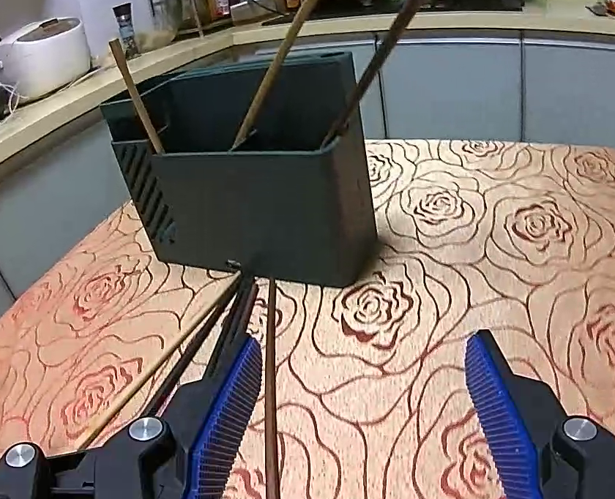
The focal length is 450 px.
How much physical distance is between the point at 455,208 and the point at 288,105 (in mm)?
190

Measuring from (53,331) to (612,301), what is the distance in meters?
0.463

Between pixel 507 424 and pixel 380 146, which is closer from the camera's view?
pixel 507 424

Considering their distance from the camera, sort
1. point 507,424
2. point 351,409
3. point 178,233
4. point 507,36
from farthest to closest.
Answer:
point 507,36 > point 178,233 > point 351,409 > point 507,424

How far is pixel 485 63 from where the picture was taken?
0.946m

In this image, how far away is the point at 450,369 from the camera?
258 millimetres

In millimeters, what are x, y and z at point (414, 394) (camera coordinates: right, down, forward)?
(61, 86, 249)

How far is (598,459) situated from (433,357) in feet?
0.697

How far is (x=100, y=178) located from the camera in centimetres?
90.3

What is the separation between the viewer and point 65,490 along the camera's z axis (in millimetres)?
69

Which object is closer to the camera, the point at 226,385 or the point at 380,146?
the point at 226,385

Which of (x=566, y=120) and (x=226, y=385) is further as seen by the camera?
(x=566, y=120)

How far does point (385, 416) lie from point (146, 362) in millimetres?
180

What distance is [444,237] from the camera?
1.220 ft

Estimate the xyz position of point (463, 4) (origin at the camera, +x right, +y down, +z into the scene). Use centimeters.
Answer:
(39.8, -65.4, 101.7)

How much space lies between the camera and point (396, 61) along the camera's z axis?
1.044 m

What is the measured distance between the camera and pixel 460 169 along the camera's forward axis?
473mm

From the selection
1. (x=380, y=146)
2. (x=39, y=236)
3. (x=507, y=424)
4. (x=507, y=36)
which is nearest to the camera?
(x=507, y=424)

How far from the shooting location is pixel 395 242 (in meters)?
0.380

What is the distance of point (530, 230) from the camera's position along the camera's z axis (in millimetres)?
353

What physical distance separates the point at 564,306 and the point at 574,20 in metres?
0.860

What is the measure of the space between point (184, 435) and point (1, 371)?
1.181ft

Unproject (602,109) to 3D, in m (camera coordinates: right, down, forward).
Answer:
(0.692, -0.333, 0.867)
